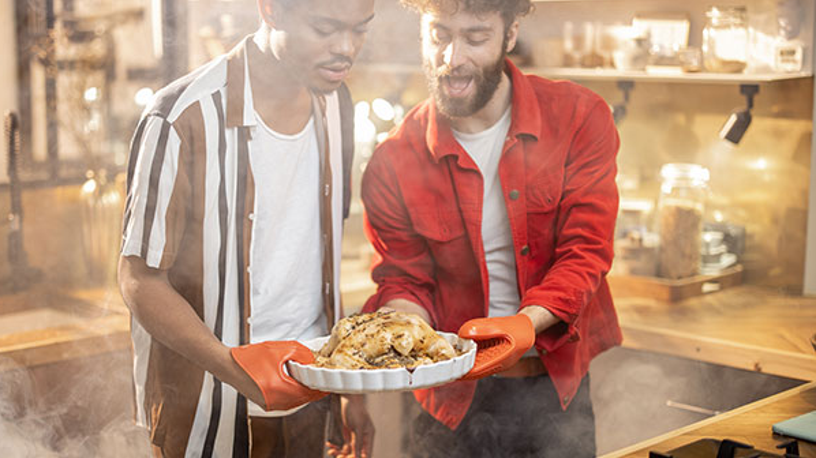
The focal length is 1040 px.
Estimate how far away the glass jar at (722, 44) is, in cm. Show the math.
Opposite edges: (724, 8), (724, 73)
True size ~ 15.6 cm
Apparent size = 73 - 8 = 65 px
Depth = focal length * true size / apparent size = 1040 * 15.6 / 65 = 249.6 cm
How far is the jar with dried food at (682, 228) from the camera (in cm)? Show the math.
Opposite edges: (685, 162), (674, 279)
True size ~ 29.0 cm
Apparent size = sqrt((685 - 674)**2 + (279 - 162)**2) = 118 px
Depth = focal length * true size / apparent size = 1040 * 29.0 / 118 = 255.6 cm
